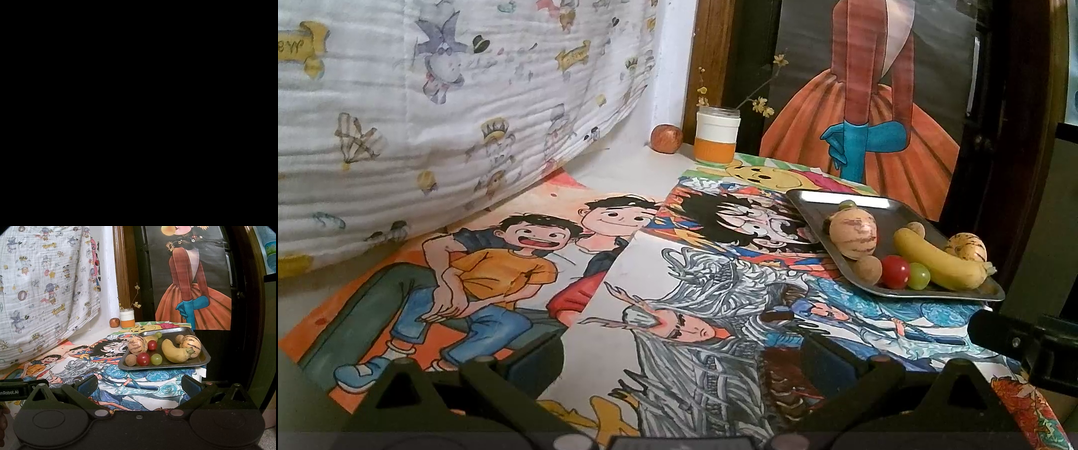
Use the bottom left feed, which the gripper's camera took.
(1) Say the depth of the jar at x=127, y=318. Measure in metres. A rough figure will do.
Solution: The jar at x=127, y=318 sits about 0.69 m away.
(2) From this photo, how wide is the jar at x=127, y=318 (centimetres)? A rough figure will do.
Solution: Somewhere near 8 cm.
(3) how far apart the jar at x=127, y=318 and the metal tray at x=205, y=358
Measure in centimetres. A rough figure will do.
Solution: My estimate is 52 cm.
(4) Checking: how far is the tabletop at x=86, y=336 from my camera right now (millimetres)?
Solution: Roughly 624 mm.
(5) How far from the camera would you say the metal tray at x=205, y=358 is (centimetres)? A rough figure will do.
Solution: 24 cm from the camera.
